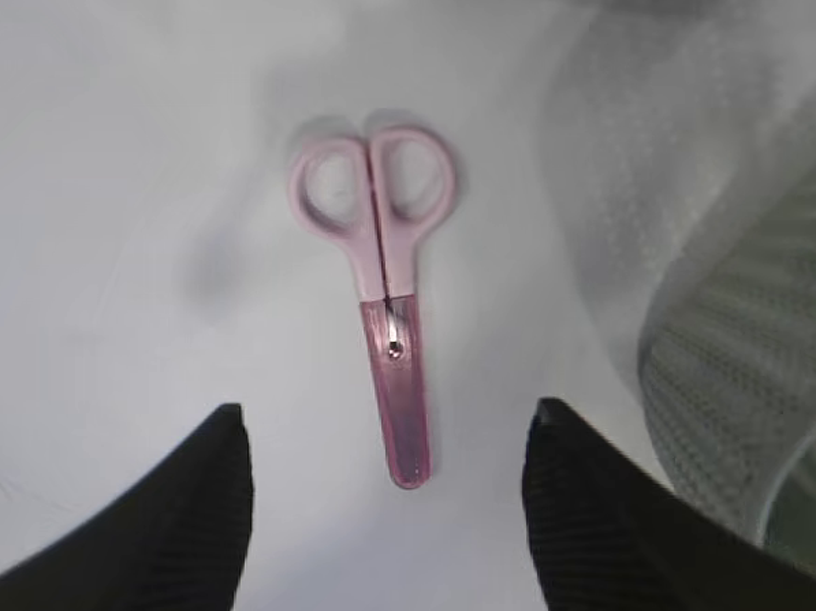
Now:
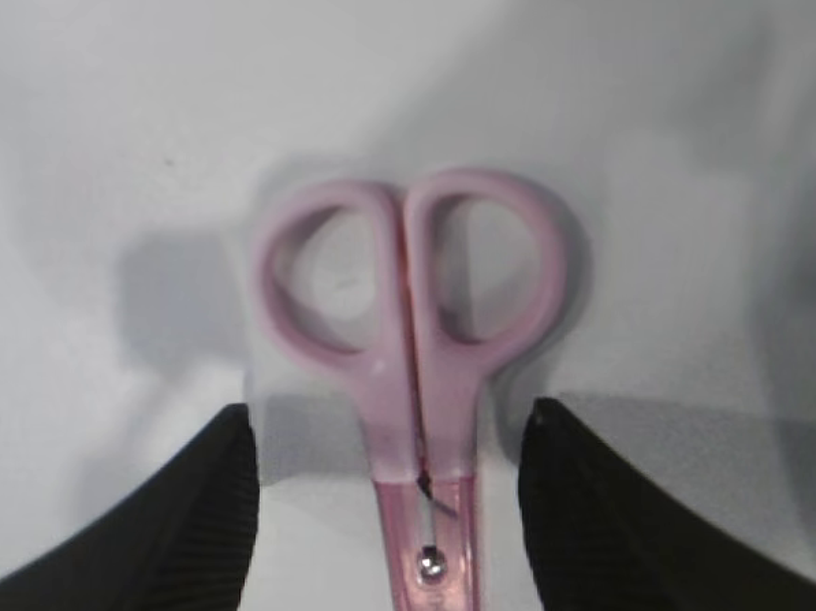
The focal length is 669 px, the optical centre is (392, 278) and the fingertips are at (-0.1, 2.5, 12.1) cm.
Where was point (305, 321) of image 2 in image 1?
[317, 213]
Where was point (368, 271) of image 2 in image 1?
[350, 186]
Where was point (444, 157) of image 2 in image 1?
[389, 120]
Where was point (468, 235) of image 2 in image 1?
[402, 168]
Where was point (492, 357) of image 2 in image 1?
[422, 227]
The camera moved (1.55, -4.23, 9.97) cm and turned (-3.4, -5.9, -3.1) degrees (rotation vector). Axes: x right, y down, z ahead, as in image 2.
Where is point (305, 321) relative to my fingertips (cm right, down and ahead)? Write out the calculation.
Match in image 1: (317, 213)
Lens distortion: small
With the camera's turn undone = (317, 213) rotated by (3.4, 5.9, 3.1) degrees = (391, 171)
Disparity in y = 171 - 321 = -150 px
Pixels from centre = 171 - 278 = -107 px
Depth = (focal length * move down - pixels from centre * move ahead) / disparity = (669 * (-4.23) - (-107) * 9.97) / (-150) = (-2829.87 - (-1066.79)) / (-150) = -1763.08 / (-150) = 11.8 cm
Right of the camera = (x - centre x) * depth / focal length = (305 - 392) * 11.8 / 669 = -1.5 cm
Down from the camera = (y - centre y) * depth / focal length = (321 - 278) * 11.8 / 669 = 0.8 cm
Offset = (right, down, depth) - fingertips = (-1.5, 0.8, 11.8) - (-0.1, 2.5, 12.1) = (-1.4, -1.7, -0.3) cm
Is that point where the fingertips would close? maybe
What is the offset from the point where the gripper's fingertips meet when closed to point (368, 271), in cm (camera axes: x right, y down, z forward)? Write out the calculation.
Match in image 1: (350, 186)
Lens distortion: small
With the camera's turn undone = (350, 186) rotated by (3.4, 5.9, 3.1) degrees = (425, 145)
Disparity in y = 145 - 271 = -126 px
Pixels from centre = 145 - 278 = -133 px
Depth = (focal length * move down - pixels from centre * move ahead) / disparity = (669 * (-4.23) - (-133) * 9.97) / (-126) = (-2829.87 - (-1326.01)) / (-126) = -1503.86 / (-126) = 11.9 cm
Right of the camera = (x - centre x) * depth / focal length = (368 - 392) * 11.9 / 669 = -0.4 cm
Down from the camera = (y - centre y) * depth / focal length = (271 - 278) * 11.9 / 669 = -0.1 cm
Offset = (right, down, depth) - fingertips = (-0.4, -0.1, 11.9) - (-0.1, 2.5, 12.1) = (-0.3, -2.6, -0.2) cm
Is that point where the fingertips would close? no
